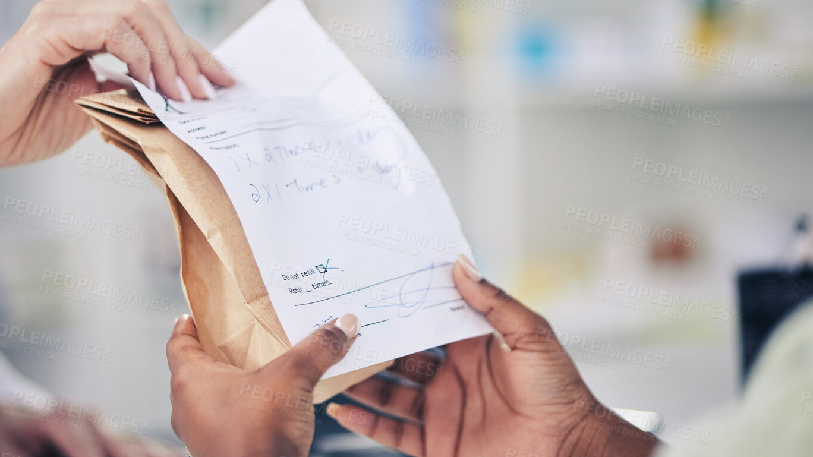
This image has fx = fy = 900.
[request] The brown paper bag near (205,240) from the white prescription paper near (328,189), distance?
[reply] Roughly 0.066 m in a straight line.
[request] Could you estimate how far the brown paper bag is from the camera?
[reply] Depth: 0.452 m.
